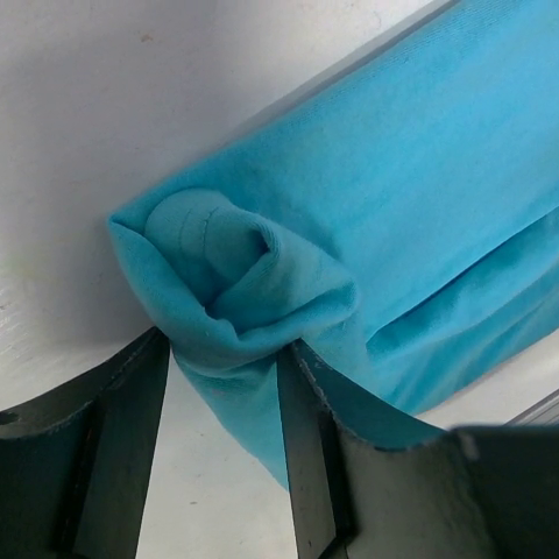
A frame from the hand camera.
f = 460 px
* **fingers to the teal cloth at 415,224 forward along the approach axis:** 4.0 centimeters
* **TCP lateral offset to the teal cloth at 415,224:** Right 6.9 centimeters
